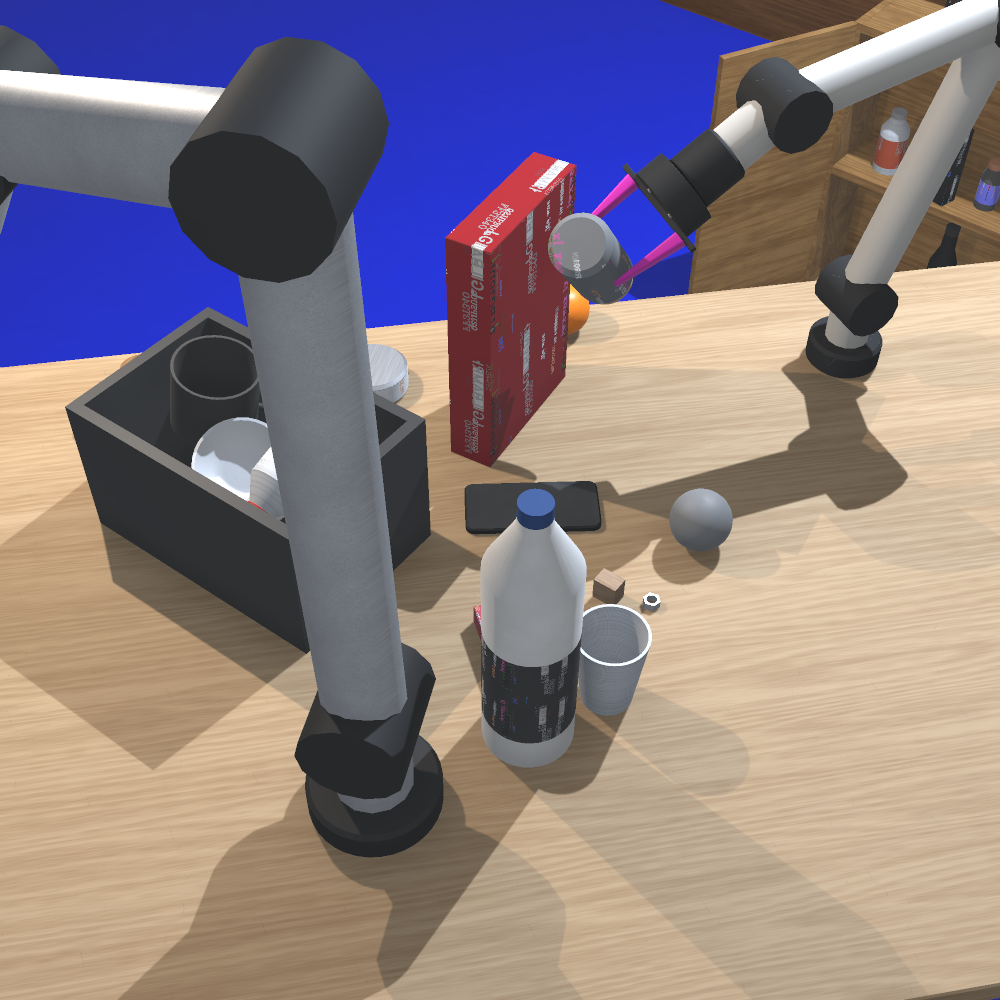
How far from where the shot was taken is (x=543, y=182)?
139.7 centimetres

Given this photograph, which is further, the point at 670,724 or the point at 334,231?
the point at 670,724

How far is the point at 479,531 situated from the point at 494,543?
13.48 inches

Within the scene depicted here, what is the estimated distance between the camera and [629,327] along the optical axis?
1.70m

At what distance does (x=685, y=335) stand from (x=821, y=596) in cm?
43.8

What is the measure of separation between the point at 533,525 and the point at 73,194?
268.5 cm

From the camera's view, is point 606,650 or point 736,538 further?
point 736,538

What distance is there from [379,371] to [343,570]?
67.2cm

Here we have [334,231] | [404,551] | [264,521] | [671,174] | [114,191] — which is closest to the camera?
[334,231]

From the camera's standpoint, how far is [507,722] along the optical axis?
1.21 metres

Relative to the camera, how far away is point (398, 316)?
304.2 centimetres

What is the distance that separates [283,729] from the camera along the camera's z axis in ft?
4.19

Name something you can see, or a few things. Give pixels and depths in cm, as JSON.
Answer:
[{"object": "mug", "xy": [211, 377], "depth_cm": 141.9}, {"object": "bottle", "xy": [531, 635], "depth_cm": 110.7}]

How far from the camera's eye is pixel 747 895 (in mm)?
1162

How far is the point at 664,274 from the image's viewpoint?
315.7cm

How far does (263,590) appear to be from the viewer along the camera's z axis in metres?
1.31

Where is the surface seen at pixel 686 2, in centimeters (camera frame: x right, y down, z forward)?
(56.4, -150.6, 406.4)

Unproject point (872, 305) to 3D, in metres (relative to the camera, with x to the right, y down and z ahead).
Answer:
(0.433, -0.226, 1.560)
